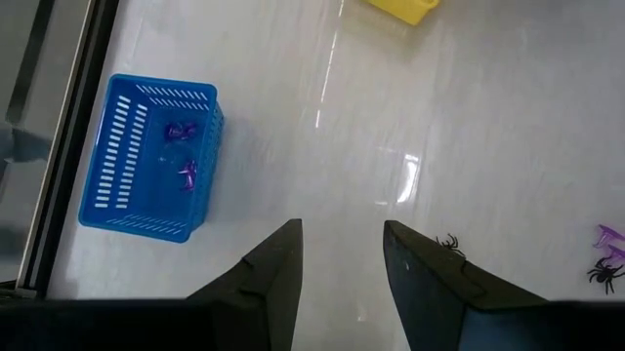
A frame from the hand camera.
What about the blue basket at 146,155, within 0.57 m of the jaw tips? (Y/N) -> Y
